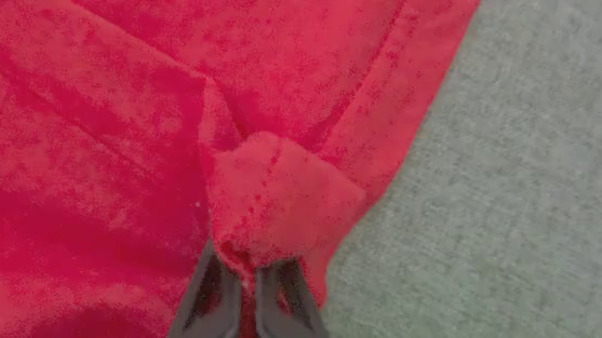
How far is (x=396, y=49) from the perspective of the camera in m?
0.119

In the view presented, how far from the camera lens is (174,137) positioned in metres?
0.103

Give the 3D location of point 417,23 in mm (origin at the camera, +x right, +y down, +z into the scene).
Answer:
(26, -33, 123)

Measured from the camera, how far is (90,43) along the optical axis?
102 millimetres

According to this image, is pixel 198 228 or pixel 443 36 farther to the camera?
pixel 443 36

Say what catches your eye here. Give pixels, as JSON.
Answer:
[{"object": "red hem", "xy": [279, 198]}]

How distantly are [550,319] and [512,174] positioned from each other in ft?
0.104

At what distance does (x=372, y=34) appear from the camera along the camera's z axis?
4.61 inches

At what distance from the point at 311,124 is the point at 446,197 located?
0.034 m

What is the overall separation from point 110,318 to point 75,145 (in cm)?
3.4

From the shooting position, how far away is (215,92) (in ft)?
0.343

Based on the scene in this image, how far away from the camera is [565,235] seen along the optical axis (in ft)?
0.400

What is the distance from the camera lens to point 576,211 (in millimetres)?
124

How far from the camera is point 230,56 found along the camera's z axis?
0.110 meters

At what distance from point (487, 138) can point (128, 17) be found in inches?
3.26

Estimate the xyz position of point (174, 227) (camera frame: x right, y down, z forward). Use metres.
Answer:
(-0.024, 0.011, 0.100)
